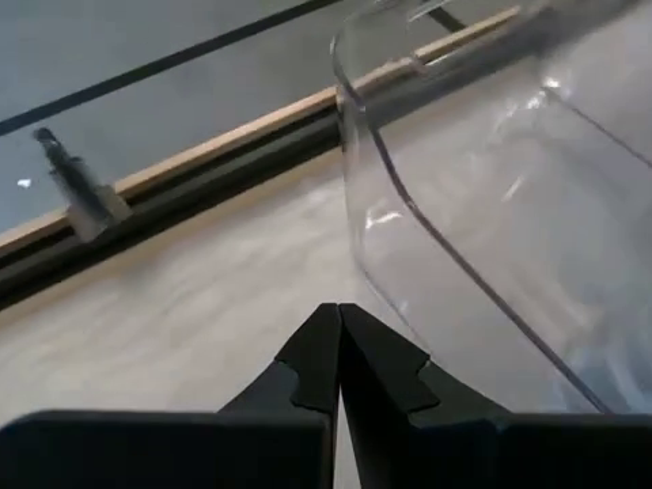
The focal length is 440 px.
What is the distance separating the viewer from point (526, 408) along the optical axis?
0.188 meters

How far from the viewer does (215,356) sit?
0.200 meters

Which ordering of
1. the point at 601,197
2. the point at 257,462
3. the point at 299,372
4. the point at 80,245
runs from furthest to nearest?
the point at 601,197 → the point at 80,245 → the point at 299,372 → the point at 257,462

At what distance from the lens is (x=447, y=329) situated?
20.5 cm

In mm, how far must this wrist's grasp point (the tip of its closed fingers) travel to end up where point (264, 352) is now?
101

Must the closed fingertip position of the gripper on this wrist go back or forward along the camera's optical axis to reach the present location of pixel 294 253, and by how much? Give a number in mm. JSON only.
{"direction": "forward", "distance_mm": 116}

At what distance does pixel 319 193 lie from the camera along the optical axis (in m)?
0.244

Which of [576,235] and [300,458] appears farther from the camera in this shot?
[576,235]

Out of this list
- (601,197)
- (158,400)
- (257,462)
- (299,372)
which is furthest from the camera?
(601,197)

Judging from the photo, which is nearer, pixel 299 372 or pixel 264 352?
pixel 299 372

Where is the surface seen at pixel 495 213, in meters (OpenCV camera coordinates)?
(0.088, -0.016, 0.236)

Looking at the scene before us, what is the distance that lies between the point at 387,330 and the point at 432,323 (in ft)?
0.410

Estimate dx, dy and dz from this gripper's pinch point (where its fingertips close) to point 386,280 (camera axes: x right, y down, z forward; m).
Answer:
(0.025, -0.002, 0.108)

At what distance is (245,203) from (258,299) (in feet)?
0.191

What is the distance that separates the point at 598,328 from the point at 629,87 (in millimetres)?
167

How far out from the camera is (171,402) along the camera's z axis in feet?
0.623

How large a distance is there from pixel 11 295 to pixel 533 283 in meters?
0.257

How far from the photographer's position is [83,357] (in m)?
0.200

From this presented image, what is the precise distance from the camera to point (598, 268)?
220mm

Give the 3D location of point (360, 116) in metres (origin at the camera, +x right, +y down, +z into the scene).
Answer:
(0.021, -0.078, 0.271)

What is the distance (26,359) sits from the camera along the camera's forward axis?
20.0 centimetres

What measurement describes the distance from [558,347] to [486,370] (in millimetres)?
35

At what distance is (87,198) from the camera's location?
0.215 meters

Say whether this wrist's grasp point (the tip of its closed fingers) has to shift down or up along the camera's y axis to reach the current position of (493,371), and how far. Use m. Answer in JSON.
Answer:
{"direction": "down", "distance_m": 0.036}

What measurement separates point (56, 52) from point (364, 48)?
1119 millimetres

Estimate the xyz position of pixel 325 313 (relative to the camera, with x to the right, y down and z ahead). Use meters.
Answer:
(0.000, 0.015, 0.098)
